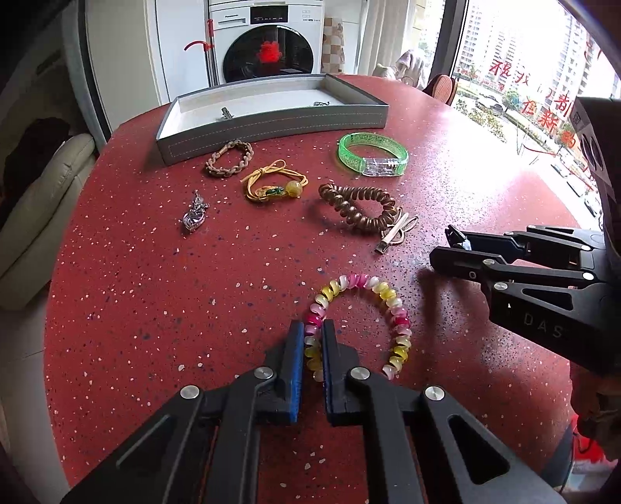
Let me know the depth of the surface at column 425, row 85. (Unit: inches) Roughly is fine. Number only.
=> 31
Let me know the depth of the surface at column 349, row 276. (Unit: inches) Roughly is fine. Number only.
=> 6
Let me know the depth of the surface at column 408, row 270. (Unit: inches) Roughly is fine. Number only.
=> 6
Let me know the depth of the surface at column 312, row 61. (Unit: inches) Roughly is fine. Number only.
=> 39
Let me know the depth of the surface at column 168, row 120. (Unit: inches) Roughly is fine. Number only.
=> 10
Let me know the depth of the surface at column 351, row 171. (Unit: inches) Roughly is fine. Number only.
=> 9
